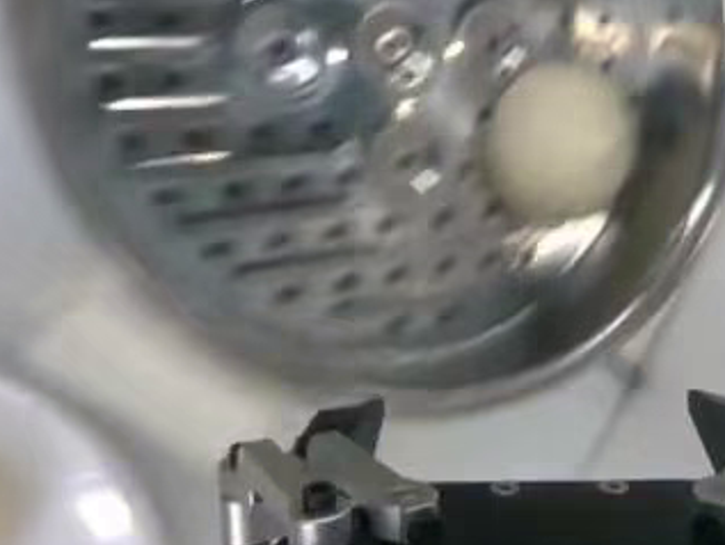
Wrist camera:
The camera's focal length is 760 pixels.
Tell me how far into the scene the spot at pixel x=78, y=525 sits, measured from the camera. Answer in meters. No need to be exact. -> ~0.44 meters
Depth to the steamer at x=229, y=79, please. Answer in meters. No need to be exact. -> ~0.32 meters
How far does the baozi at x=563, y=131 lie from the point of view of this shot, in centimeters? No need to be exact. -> ~32 centimeters
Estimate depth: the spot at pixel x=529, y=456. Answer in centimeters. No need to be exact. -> ~54 centimeters
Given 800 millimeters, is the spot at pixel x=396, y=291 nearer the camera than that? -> Yes
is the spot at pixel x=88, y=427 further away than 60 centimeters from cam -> No
